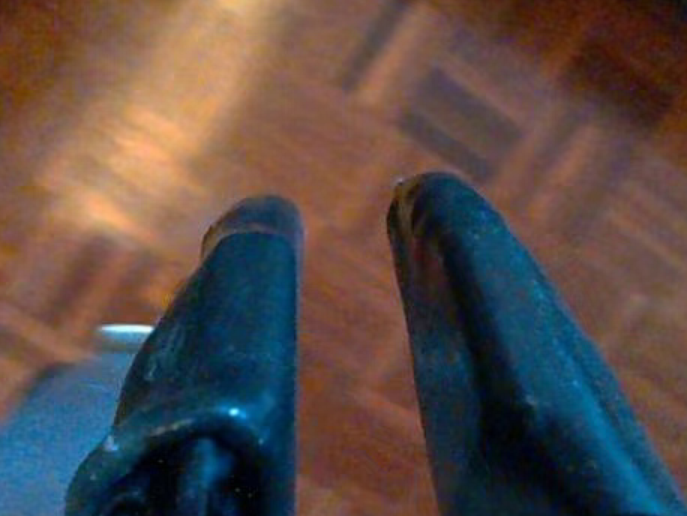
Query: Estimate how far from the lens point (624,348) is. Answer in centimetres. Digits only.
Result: 78.0
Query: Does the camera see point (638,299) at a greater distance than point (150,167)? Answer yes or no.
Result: yes
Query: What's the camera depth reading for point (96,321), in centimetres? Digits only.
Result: 64.4
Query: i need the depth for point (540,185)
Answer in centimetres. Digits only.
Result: 70.5
